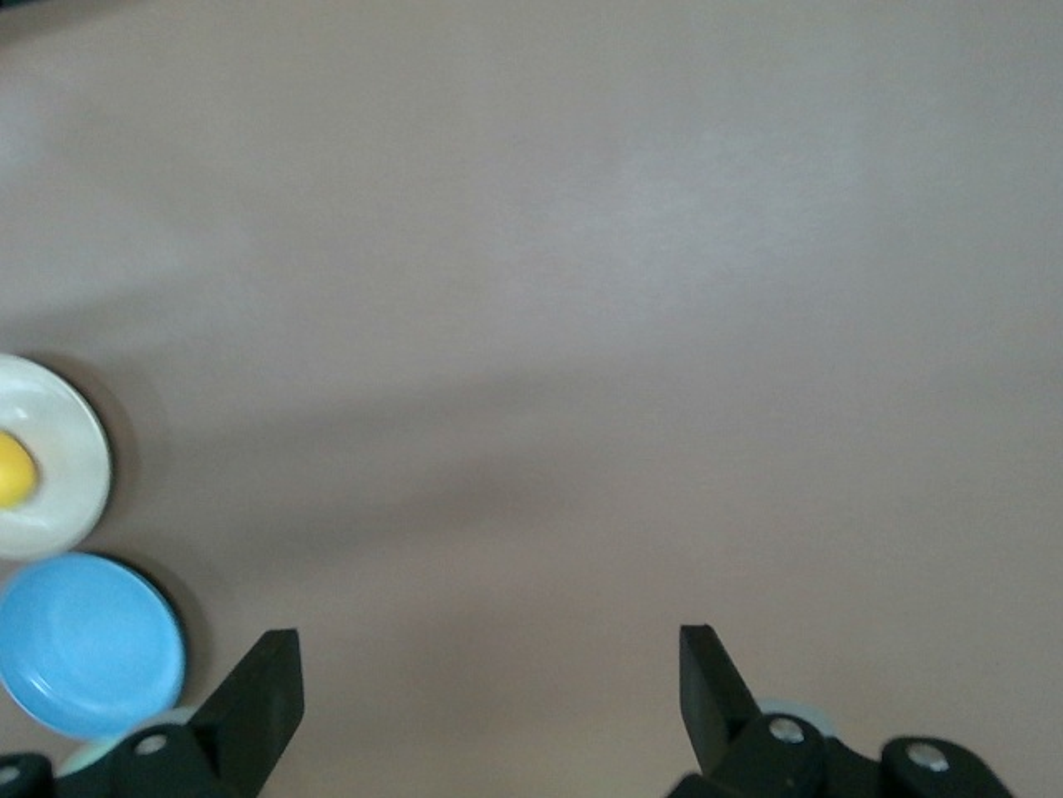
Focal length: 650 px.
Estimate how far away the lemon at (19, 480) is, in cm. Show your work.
Physical size ≈ 5.9 cm
Endpoints: (19, 443), (19, 504)
Size in pixels = 504 − 443 = 61 px
Depth = focal length × physical size / size in pixels = 650 × 5.9 / 61 = 62.9 cm
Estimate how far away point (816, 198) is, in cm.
53.5
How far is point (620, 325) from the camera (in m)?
0.566
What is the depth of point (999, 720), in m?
0.589
